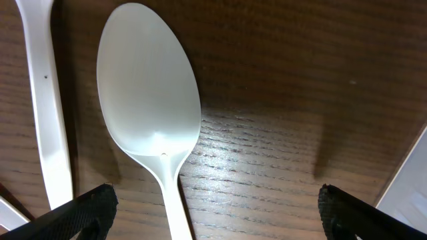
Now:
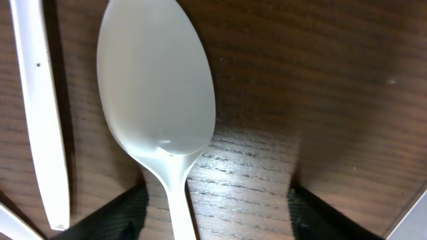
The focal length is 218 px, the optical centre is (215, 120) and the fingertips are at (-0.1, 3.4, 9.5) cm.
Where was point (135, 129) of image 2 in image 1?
[131, 130]
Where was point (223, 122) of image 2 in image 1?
[208, 122]
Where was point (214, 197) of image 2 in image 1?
[205, 191]
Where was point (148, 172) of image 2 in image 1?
[144, 169]
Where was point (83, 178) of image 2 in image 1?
[84, 177]
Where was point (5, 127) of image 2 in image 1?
[15, 132]
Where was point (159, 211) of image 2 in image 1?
[155, 207]
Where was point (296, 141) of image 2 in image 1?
[275, 137]
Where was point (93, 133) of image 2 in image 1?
[94, 136]
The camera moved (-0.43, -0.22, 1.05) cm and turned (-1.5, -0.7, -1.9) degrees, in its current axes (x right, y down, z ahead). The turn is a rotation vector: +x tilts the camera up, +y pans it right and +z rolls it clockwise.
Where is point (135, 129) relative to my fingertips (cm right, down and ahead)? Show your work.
Same point in image 1: (131, 130)
Lens distortion: small
Corrected for the turn = (131, 130) rotated by (1.5, 0.7, 1.9) degrees = (134, 122)
Parallax in y = 122 - 129 = -7 px, too small to triangulate
Depth ≈ 7.6 cm
Right of the camera = (x - centre x) · depth / focal length = (135 - 215) · 7.6 / 218 = -2.8 cm
Down from the camera = (y - centre y) · depth / focal length = (129 - 120) · 7.6 / 218 = 0.3 cm
From the fingertips = (right, down, depth) - fingertips = (-2.8, 0.3, 7.6) - (-0.1, 3.4, 9.5) = (-2.7, -3.1, -1.9) cm
Between the fingers? no
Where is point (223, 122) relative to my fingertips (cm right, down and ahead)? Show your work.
Same point in image 1: (208, 122)
Lens distortion: small
Corrected for the turn = (208, 122) rotated by (1.5, 0.7, 1.9) degrees = (211, 116)
Parallax in x = 211 - 223 = -12 px
Pixels from centre = 211 - 215 = -4 px
Depth = (focal length · move right - pixels from centre · move ahead) / parallax = (218 · (-0.43) - (-4) · 1.05) / (-12) = (-93.74 - (-4.2)) / (-12) = -89.54 / (-12) = 7.5 cm
Right of the camera = (x - centre x) · depth / focal length = (223 - 215) · 7.5 / 218 = 0.3 cm
Down from the camera = (y - centre y) · depth / focal length = (122 - 120) · 7.5 / 218 = 0.1 cm
From the fingertips = (right, down, depth) - fingertips = (0.3, 0.1, 7.5) - (-0.1, 3.4, 9.5) = (0.4, -3.3, -2.0) cm
Between the fingers? no
